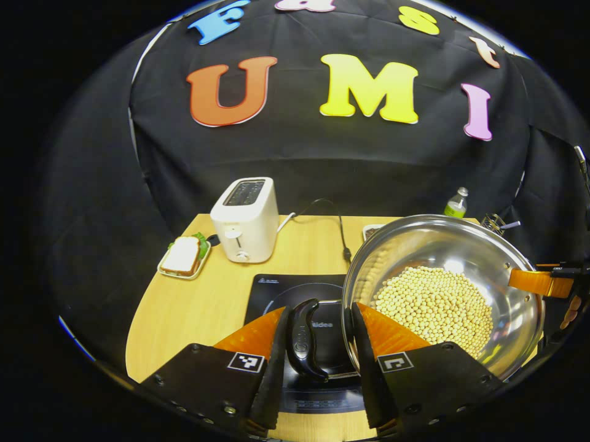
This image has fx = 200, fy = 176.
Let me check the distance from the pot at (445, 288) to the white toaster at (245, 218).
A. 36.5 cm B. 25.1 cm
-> A
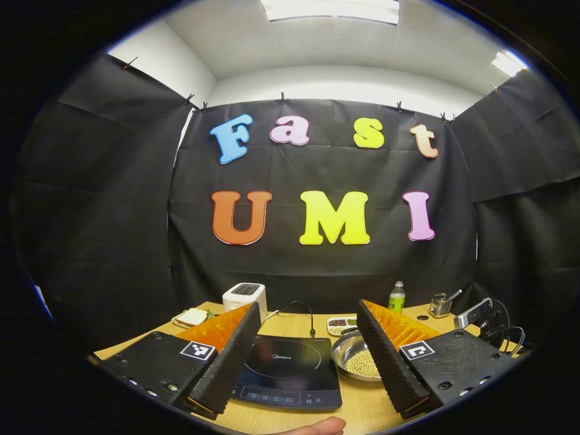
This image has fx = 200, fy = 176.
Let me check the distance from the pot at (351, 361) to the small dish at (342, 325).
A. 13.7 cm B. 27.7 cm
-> B
